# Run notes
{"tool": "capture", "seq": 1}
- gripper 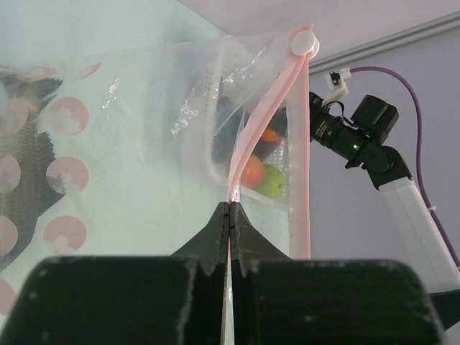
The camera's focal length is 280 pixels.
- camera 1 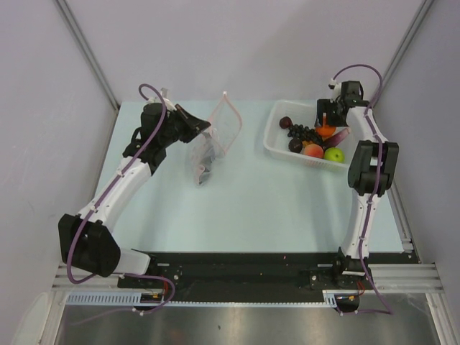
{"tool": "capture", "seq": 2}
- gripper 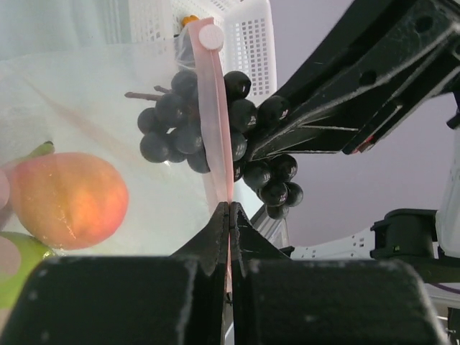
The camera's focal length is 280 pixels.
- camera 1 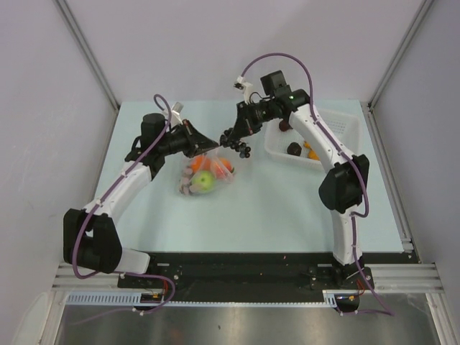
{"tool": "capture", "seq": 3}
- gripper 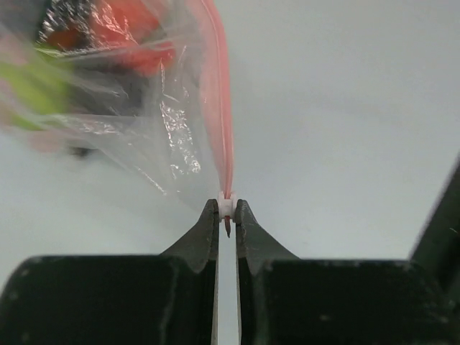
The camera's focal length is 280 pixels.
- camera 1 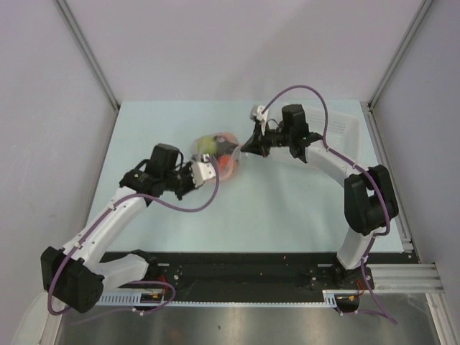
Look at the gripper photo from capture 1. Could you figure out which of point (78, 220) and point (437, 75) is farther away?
Point (437, 75)
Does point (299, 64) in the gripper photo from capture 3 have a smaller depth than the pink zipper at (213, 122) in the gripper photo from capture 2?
No
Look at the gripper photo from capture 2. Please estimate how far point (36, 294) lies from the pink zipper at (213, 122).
5.2 inches
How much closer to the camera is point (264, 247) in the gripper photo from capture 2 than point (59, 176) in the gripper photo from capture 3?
10.7 inches
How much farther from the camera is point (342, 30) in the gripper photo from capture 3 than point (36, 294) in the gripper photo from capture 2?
8.9 inches
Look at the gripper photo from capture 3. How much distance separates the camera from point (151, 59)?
10.0 inches
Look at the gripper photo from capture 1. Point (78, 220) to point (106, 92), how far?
6.7 inches
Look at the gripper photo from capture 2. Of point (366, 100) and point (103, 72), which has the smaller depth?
Point (366, 100)
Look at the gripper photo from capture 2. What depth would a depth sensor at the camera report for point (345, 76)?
6.3 inches
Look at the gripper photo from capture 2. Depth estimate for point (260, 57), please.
24.2 inches
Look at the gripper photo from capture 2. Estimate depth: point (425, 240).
15.5 inches
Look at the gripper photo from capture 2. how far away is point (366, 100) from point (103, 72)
12.7 inches
